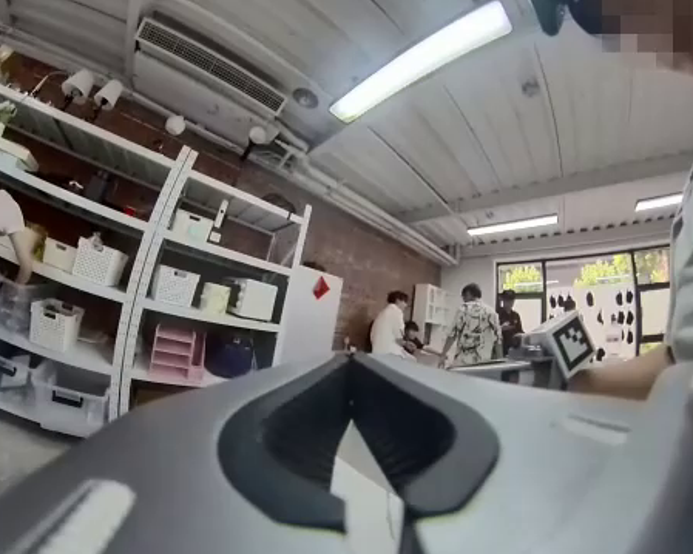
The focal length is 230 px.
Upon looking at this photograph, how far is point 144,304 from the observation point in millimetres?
1073

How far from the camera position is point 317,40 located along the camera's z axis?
1.092m

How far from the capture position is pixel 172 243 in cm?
143.4

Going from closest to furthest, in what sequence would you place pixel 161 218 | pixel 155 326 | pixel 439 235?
pixel 161 218 < pixel 155 326 < pixel 439 235

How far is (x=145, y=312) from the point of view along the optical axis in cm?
146.2

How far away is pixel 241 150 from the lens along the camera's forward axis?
1872mm

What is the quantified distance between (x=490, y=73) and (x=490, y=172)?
124.3 cm

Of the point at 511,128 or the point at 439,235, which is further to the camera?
the point at 439,235

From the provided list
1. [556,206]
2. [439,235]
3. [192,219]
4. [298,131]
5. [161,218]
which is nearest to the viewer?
[161,218]

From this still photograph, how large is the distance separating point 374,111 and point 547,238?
3.905m

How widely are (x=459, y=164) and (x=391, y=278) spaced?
196.3cm

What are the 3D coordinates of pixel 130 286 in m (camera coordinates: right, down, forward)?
(-1.181, 0.090, 1.007)

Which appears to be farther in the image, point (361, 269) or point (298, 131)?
point (361, 269)

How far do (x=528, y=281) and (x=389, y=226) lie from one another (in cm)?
299.1

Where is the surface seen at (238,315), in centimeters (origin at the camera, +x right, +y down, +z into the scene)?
(-75.3, 28.5, 155.2)

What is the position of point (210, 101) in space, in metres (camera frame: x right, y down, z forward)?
(-1.084, -1.364, 1.357)

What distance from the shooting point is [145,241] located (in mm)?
1054

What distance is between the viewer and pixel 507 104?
1321mm

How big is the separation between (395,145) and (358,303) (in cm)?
199.1

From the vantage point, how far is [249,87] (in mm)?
1300

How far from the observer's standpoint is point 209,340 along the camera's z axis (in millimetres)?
1544

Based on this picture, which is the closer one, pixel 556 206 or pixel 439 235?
pixel 556 206

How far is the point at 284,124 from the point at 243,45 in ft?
2.830
